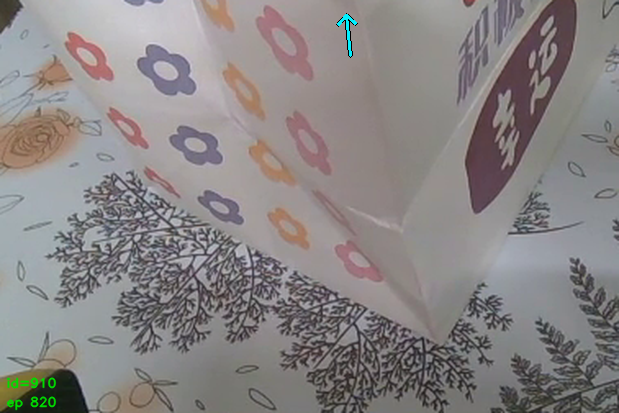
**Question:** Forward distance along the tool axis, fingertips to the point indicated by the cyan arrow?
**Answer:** 1.9cm

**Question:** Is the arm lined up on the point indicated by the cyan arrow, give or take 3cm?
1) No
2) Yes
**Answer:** 1

